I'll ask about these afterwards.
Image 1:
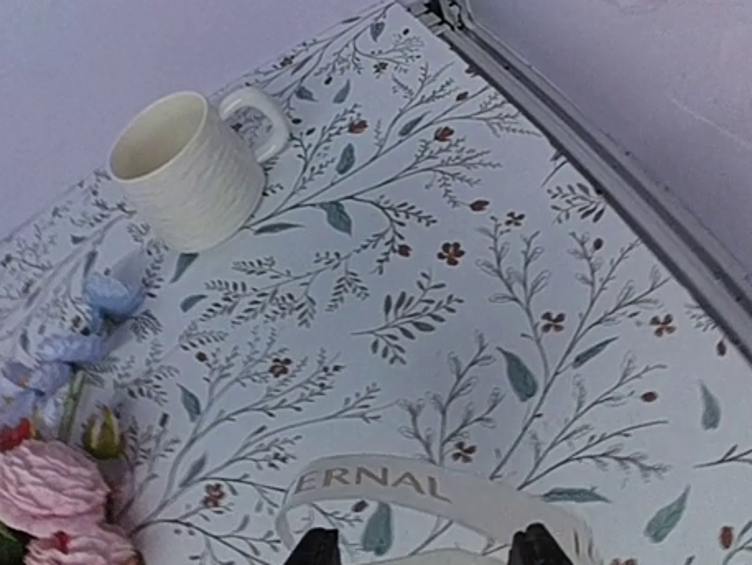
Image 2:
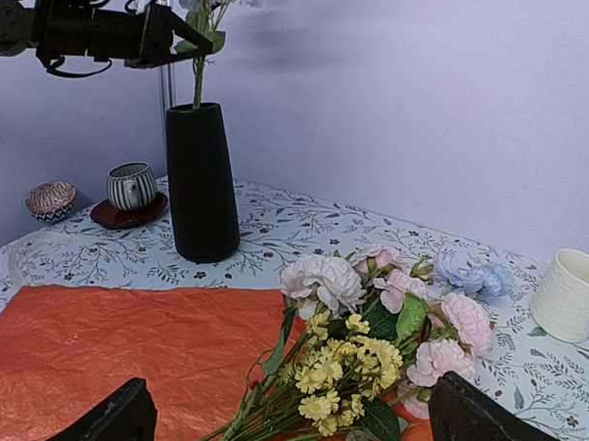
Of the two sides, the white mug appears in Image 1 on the left.
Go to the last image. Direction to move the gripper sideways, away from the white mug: left.
